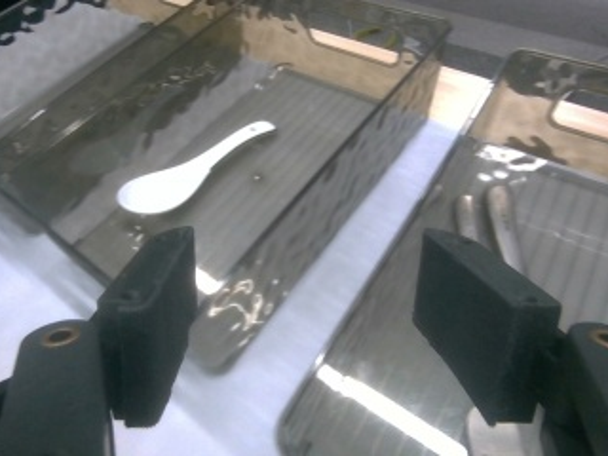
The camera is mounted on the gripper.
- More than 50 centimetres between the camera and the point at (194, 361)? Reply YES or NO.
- NO.
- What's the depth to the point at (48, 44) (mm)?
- Approximately 375 millimetres.
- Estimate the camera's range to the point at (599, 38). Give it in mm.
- Approximately 1427 millimetres.
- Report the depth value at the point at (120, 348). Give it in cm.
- Approximately 6.4 centimetres.
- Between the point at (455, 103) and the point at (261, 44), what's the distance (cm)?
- Approximately 17.0 centimetres.
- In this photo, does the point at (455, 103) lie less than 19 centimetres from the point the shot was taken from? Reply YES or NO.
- NO.
